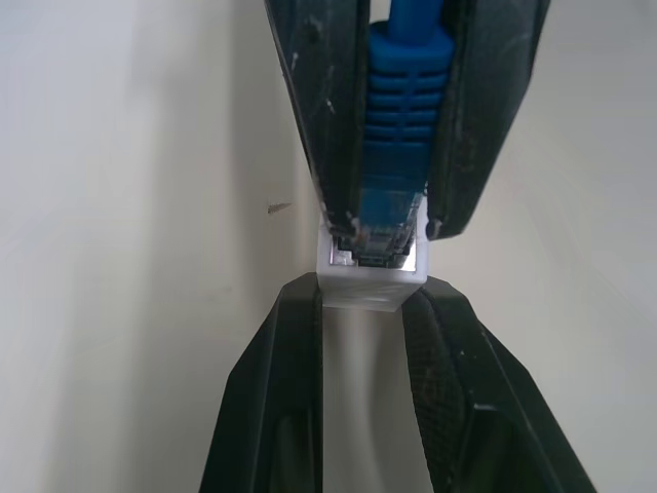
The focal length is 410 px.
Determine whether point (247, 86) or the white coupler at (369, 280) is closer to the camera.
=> white coupler at (369, 280)
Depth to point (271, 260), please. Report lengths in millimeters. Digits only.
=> 113
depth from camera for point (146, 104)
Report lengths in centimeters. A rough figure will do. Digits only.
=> 14
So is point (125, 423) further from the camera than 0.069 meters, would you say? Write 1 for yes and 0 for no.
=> 1
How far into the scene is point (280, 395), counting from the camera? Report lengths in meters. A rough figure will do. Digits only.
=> 0.06
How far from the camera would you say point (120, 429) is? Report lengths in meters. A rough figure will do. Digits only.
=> 0.10
